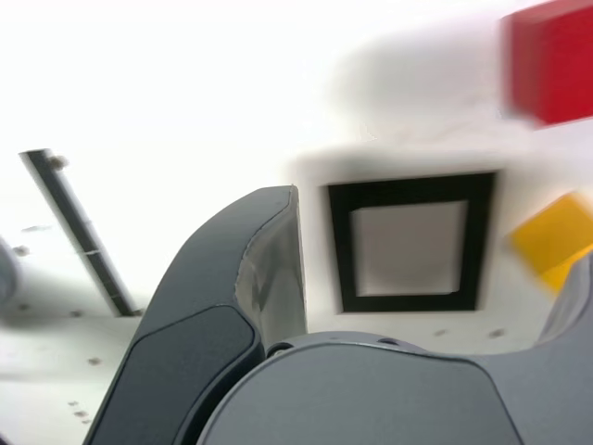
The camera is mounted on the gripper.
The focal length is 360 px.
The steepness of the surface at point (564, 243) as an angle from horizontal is 78°.
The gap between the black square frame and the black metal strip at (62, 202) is 6.8 inches.
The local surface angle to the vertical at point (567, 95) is 86°.
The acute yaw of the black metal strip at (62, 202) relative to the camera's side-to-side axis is 80°.
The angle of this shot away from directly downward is 33°.
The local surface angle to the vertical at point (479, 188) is 90°.
